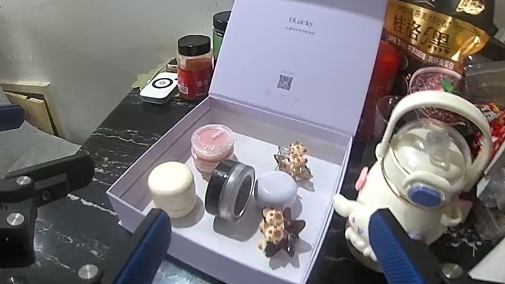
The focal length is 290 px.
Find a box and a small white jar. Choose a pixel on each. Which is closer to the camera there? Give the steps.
Box: at (293, 68), depth ≈ 39.2 cm
Small white jar: at (171, 181), depth ≈ 30.1 cm
Depths: 30.1 < 39.2
Closer to the camera: small white jar
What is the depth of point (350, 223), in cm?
25.0
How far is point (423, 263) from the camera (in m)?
0.077
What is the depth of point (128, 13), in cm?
58.0
